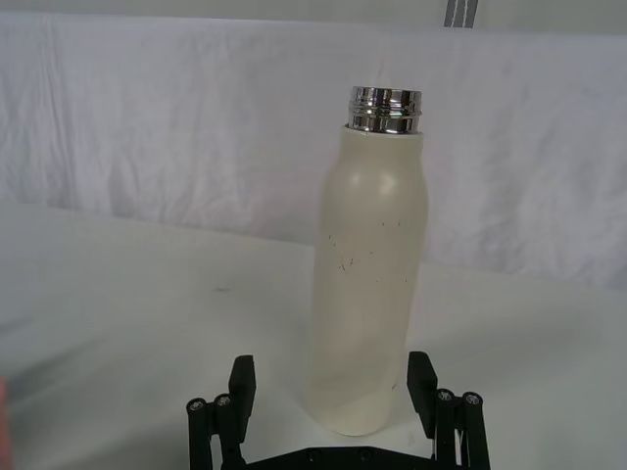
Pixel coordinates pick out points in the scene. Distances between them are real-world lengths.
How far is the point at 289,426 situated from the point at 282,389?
0.037 m

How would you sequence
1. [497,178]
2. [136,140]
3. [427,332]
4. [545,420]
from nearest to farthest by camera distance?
1. [545,420]
2. [427,332]
3. [497,178]
4. [136,140]

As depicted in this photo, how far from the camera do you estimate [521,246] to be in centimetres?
58.1

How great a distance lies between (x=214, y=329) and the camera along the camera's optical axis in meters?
0.375

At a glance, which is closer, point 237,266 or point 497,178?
point 237,266

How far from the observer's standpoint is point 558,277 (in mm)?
587

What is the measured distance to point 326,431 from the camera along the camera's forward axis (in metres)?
0.273

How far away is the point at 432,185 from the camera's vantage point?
1.877 feet

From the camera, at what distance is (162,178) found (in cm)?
66.2

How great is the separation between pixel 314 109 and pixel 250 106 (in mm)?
101

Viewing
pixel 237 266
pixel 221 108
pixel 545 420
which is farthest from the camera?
pixel 221 108

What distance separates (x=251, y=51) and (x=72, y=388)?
0.479m

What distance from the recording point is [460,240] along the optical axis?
59.5 centimetres

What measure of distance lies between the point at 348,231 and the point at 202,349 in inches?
8.12

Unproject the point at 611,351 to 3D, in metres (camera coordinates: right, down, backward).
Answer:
(0.295, 0.110, -0.382)

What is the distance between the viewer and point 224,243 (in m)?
0.569

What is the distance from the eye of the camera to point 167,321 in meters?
0.383

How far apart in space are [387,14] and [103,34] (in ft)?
1.597

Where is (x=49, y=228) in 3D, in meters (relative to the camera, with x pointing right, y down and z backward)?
(-0.402, -0.019, -0.575)

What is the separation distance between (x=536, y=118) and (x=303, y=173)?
0.334 meters

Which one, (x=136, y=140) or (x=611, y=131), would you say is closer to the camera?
(x=611, y=131)

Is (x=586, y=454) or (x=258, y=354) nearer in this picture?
(x=586, y=454)

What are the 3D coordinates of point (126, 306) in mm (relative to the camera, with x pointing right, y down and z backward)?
(-199, 69, -402)
